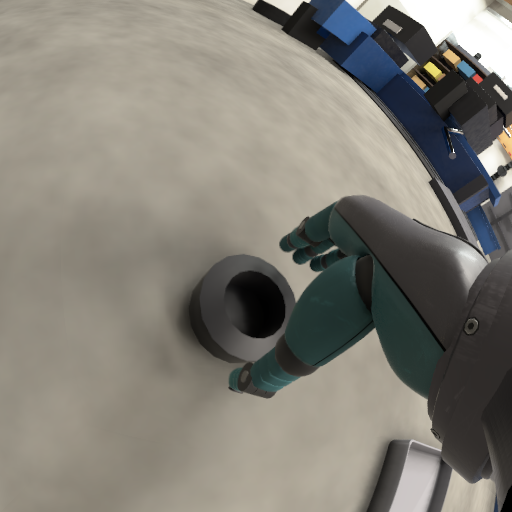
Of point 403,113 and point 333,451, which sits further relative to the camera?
point 403,113

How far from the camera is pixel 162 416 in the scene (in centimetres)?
14.7

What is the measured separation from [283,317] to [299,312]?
0.374ft

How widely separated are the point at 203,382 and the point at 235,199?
0.636ft

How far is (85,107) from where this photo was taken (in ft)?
0.722

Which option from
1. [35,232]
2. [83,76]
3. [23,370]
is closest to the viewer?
[23,370]

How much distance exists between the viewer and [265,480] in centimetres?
15.4

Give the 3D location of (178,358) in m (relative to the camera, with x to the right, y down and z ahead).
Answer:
(-0.060, 0.079, 0.174)

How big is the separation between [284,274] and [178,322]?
12.6cm

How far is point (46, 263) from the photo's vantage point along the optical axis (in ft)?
0.479

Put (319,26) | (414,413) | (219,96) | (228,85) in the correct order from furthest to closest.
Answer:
(319,26)
(228,85)
(219,96)
(414,413)

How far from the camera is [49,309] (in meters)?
0.136

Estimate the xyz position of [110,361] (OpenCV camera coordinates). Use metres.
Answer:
(-0.105, 0.076, 0.146)

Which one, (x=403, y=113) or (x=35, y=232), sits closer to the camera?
(x=35, y=232)

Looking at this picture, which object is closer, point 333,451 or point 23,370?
point 23,370

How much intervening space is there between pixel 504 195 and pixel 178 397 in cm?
414.4

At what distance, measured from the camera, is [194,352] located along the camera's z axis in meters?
0.183

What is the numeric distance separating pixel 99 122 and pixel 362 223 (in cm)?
30.0

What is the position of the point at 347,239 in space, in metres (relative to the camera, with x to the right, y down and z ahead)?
(0.038, -0.007, 0.099)

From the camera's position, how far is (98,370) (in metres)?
0.139

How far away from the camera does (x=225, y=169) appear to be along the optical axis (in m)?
0.291

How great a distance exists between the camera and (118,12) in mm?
387

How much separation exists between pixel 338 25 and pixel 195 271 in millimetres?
2028
